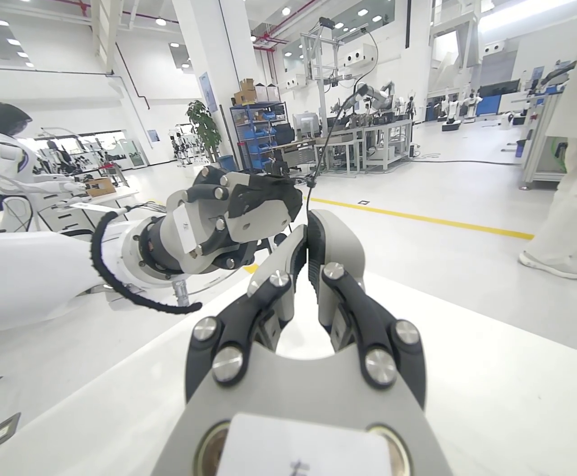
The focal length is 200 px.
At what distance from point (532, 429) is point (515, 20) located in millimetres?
6997

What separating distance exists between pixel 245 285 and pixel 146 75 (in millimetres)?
7457

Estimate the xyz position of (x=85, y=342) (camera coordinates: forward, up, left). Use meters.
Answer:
(1.322, -0.791, 1.453)

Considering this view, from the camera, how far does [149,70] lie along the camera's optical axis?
17.380 feet

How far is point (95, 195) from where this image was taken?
202.0cm

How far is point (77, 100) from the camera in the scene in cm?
487.1

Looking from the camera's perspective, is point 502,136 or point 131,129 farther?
point 131,129

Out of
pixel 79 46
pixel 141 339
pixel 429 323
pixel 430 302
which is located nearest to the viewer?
pixel 429 323

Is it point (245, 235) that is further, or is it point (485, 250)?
point (485, 250)

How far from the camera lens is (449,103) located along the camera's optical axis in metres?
5.037

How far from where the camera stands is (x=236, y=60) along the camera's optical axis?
4.298 metres

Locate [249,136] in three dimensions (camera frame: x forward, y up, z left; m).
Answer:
(4.675, 2.014, 1.316)

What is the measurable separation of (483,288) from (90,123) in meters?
8.156

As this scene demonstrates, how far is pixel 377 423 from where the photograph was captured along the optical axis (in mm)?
48

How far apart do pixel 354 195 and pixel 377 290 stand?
258.4cm

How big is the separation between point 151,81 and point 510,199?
789.4 cm

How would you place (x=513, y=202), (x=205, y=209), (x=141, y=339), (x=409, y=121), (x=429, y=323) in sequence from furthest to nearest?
(x=409, y=121)
(x=513, y=202)
(x=141, y=339)
(x=429, y=323)
(x=205, y=209)

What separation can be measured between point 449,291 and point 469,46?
6.145m

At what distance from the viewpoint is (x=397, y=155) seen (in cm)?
393.5

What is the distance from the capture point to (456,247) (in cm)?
158.5

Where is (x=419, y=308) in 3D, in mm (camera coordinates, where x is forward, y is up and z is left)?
(376, -160, -212)

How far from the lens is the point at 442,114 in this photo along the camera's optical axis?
5.248 meters

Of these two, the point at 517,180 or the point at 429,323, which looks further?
the point at 517,180
